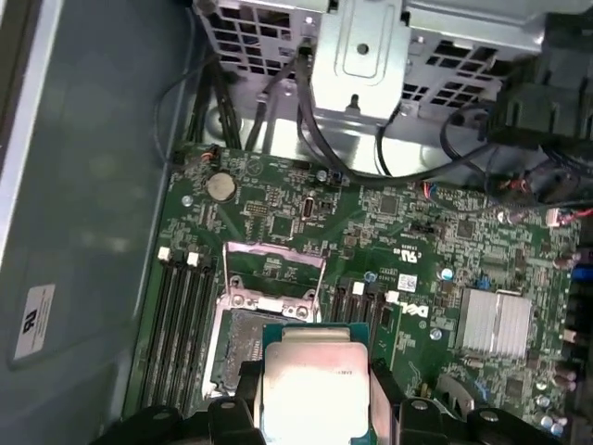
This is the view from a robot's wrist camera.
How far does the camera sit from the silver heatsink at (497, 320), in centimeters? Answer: 25.4 cm
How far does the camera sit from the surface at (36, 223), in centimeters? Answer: 14.6 cm
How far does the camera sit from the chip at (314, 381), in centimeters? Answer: 14.7 cm
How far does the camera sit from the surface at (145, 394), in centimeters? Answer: 26.0 cm
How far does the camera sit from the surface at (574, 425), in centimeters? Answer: 25.3 cm
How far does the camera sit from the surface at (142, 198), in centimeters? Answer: 24.0 cm
